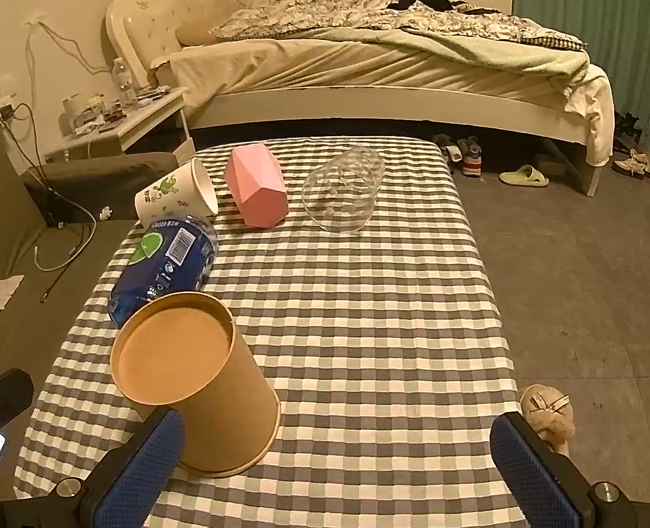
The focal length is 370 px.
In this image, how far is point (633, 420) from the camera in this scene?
0.618 meters

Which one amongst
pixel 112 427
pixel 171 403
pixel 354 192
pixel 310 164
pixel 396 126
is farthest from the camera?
pixel 396 126

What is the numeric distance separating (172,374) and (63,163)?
3.454 feet

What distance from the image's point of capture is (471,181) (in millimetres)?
1459

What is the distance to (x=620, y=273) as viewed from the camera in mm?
1008

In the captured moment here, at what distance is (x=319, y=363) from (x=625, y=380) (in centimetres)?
95.8

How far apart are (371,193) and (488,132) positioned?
144.4cm

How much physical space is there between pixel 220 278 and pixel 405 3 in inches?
70.35

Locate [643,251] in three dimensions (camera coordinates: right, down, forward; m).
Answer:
(1.306, -0.101, 1.093)

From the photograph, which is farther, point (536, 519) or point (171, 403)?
point (171, 403)

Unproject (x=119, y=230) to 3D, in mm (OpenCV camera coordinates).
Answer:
(-511, -96, 813)

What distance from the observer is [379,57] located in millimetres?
1227

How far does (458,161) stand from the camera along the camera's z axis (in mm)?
1490

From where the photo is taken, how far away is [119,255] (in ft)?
1.237

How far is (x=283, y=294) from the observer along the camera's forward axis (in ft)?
1.036

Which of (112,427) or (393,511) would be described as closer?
(393,511)

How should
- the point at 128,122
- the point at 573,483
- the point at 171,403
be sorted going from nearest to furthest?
the point at 573,483, the point at 171,403, the point at 128,122

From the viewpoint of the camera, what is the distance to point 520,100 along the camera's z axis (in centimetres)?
120.4

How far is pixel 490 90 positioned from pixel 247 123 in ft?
3.497

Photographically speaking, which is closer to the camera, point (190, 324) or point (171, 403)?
point (171, 403)

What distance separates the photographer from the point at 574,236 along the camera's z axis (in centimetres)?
116.6

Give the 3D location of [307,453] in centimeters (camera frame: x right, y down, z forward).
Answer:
(-1.2, 11.8, 20.8)

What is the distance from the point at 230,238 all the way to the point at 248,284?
0.255 feet
